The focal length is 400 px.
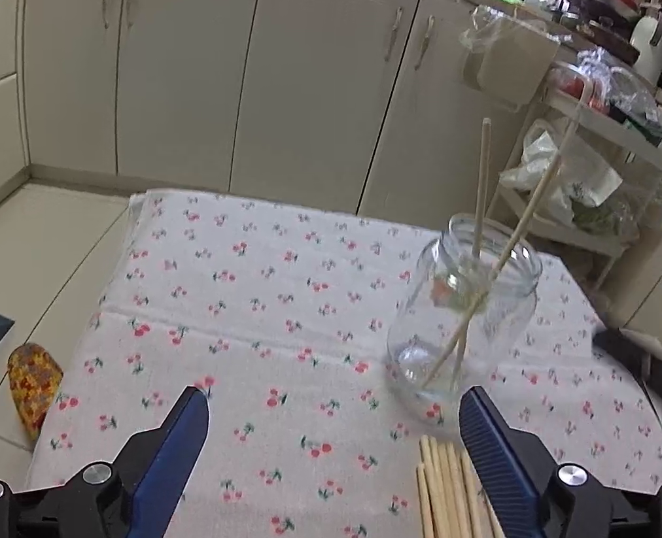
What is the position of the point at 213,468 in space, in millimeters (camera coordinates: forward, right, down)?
(200, -66, 111)

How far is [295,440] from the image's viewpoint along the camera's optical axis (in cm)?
22.9

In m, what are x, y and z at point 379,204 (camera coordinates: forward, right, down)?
(1.137, 0.138, -0.183)

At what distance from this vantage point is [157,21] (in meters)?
0.820

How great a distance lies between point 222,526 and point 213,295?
0.181 metres

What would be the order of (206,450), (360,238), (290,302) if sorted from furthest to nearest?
(360,238) > (290,302) > (206,450)

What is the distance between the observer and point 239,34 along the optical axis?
0.853 m

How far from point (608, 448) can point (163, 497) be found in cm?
34.8

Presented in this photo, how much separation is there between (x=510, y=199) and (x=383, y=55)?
1.544 feet

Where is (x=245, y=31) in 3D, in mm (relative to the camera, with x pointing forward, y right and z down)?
(847, -207, -583)

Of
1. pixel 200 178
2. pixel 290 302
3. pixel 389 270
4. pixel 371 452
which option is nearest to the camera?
pixel 371 452

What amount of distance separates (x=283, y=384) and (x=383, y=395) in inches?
2.77

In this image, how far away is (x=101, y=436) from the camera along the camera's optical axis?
0.193 meters

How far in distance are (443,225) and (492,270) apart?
969 mm

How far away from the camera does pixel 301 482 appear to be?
20.7 cm

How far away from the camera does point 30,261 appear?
837mm

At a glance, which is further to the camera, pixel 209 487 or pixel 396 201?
pixel 396 201

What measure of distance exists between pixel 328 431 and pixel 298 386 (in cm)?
3.9

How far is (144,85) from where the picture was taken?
0.928 metres

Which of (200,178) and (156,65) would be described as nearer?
(156,65)

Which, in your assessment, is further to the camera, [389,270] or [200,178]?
[200,178]

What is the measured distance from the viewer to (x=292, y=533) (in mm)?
180

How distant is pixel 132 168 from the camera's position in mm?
1089
